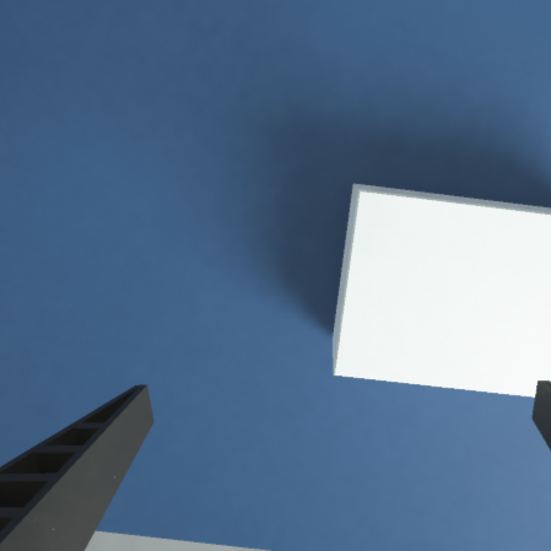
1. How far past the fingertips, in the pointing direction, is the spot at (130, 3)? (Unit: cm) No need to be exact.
Something like 9 cm.
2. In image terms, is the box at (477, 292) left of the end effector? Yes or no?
no
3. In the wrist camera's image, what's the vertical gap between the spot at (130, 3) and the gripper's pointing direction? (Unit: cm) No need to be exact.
Nudge it 13 cm up.
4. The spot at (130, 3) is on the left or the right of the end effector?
Pretty sure it's left.
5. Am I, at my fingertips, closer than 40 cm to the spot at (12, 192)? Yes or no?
yes
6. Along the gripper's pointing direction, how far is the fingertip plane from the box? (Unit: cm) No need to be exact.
I'd say 5 cm.
